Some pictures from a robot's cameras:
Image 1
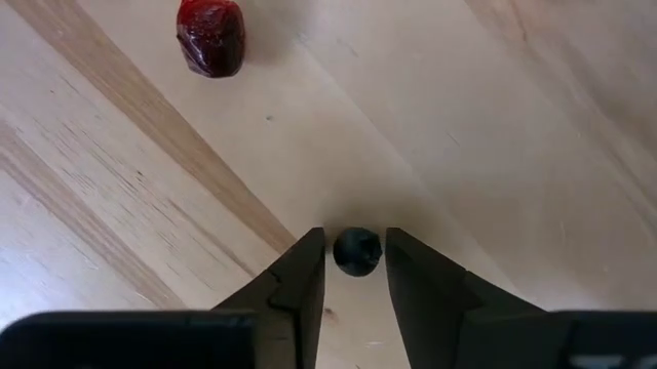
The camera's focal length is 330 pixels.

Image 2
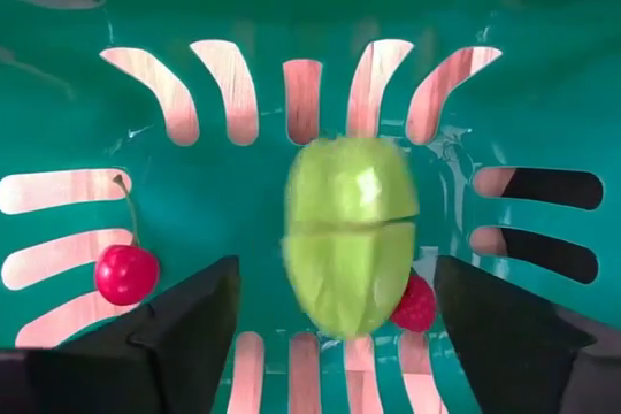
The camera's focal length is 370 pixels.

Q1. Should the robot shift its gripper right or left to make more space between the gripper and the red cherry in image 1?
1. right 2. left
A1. 1.

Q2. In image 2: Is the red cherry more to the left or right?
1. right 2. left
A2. 2.

